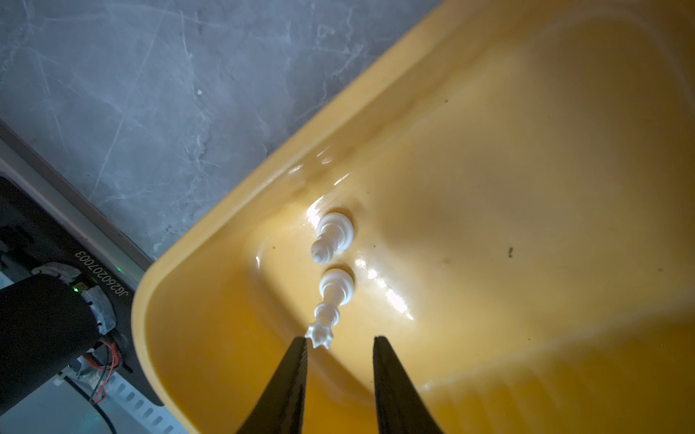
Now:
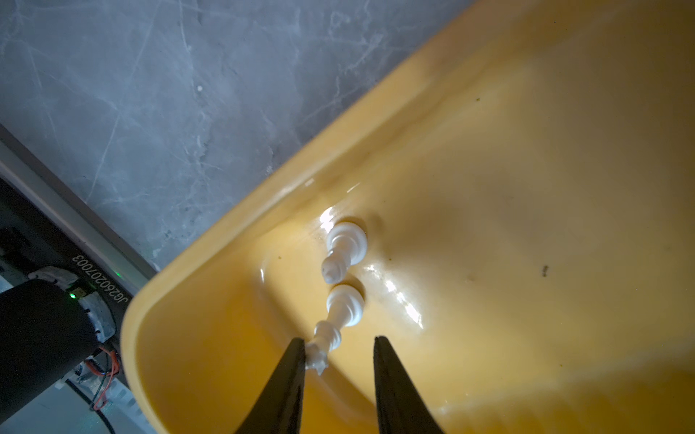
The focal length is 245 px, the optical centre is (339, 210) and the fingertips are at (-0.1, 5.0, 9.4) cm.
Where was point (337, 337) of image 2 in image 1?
[336, 315]
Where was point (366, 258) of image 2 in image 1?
[353, 245]
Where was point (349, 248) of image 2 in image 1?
[337, 235]
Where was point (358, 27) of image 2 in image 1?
[342, 38]
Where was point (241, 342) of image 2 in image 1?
[238, 326]
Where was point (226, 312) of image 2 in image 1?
[225, 297]
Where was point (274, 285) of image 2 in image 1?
[268, 274]
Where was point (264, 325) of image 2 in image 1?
[260, 312]
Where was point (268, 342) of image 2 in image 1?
[264, 329]
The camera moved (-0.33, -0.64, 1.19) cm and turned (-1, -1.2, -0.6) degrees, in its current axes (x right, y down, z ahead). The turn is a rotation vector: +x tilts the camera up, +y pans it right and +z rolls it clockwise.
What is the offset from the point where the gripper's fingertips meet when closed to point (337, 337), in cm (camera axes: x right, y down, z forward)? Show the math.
Match in image 1: (336, 315)
Lens distortion: small
Corrected for the turn = (336, 315) rotated by (1, 1.2, 0.6) degrees = (340, 310)
Parallax in y = 310 - 337 = -27 px
Pixels from centre = 310 - 210 = 100 px
Depth = (focal length · move down - pixels from centre · move ahead) / parallax = (245 · (-0.64) - 100 · 1.19) / (-27) = (-156.8 - 119) / (-27) = -275.8 / (-27) = 10.2 cm
Right of the camera ≈ -0.1 cm
Down from the camera ≈ 5.0 cm
Offset = (right, down, depth) - fingertips = (-0.1, 5.0, 10.2) - (-0.1, 5.0, 9.4) = (0.0, 0.0, 0.8) cm
Would the fingertips close on that exact spot? maybe
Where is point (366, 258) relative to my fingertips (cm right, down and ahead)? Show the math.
Match in image 1: (353, 245)
Lens distortion: small
Corrected for the turn = (353, 245) rotated by (1, 1.2, 0.6) degrees = (358, 241)
Parallax in y = 241 - 258 = -17 px
Pixels from centre = 241 - 210 = 31 px
Depth = (focal length · move down - pixels from centre · move ahead) / parallax = (245 · (-0.64) - 31 · 1.19) / (-17) = (-156.8 - 36.89) / (-17) = -193.69 / (-17) = 11.4 cm
Right of the camera = (x - centre x) · depth / focal length = (366 - 339) · 11.4 / 245 = 1.3 cm
Down from the camera = (y - centre y) · depth / focal length = (258 - 210) · 11.4 / 245 = 2.2 cm
Offset = (right, down, depth) - fingertips = (1.3, 2.2, 11.4) - (-0.1, 5.0, 9.4) = (1.4, -2.8, 2.0) cm
Would the fingertips close on that exact spot? no
